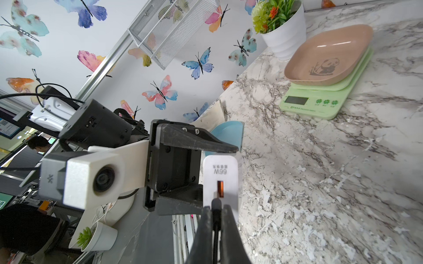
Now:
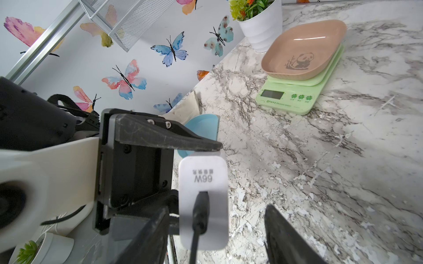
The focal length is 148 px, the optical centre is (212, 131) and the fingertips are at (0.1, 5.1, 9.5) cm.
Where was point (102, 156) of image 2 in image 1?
[151, 154]
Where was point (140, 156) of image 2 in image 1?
[176, 155]
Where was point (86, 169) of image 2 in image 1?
[140, 162]
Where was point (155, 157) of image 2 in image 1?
[187, 156]
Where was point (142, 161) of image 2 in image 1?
[178, 159]
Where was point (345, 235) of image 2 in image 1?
[376, 239]
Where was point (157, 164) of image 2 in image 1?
[188, 162]
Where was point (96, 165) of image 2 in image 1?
[146, 161]
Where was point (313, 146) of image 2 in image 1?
[340, 150]
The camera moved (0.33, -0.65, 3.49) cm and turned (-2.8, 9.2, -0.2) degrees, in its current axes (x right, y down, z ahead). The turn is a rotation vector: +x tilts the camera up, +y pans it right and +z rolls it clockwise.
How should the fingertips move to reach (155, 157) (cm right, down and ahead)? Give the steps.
Match in image 1: (187, 156)
Lens distortion: small
Without the rotation = (187, 156) rotated by (2.8, -9.2, 0.2) degrees = (162, 149)
Parallax in y = 149 - 157 = -8 px, too small to triangulate
Depth ≈ 13.9 cm
Right of the camera = (x - centre x) * depth / focal length = (155 - 212) * 13.9 / 148 = -5.4 cm
Down from the camera = (y - centre y) * depth / focal length = (157 - 131) * 13.9 / 148 = 2.4 cm
Offset = (right, down, depth) - fingertips = (-5.4, 2.4, 13.9) - (0.1, 5.1, 9.5) = (-5.5, -2.7, 4.4) cm
Would the fingertips close on that exact spot? no
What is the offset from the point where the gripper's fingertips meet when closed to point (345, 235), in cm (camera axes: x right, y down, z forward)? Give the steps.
Match in image 1: (376, 239)
Lens distortion: small
Without the rotation = (376, 239) rotated by (2.8, -9.2, 0.2) degrees = (327, 215)
Parallax in y = 215 - 235 = -20 px
Pixels from centre = 215 - 131 = 84 px
Depth = (focal length * move down - pixels from centre * move ahead) / parallax = (148 * (-0.65) - 84 * 3.49) / (-20) = (-96.2 - 293.16) / (-20) = -389.36 / (-20) = 19.5 cm
Right of the camera ≈ 17.6 cm
Down from the camera ≈ 12.9 cm
Offset = (right, down, depth) - fingertips = (17.6, 12.9, 19.5) - (0.1, 5.1, 9.5) = (17.5, 7.8, 10.0) cm
Would the fingertips close on that exact spot? no
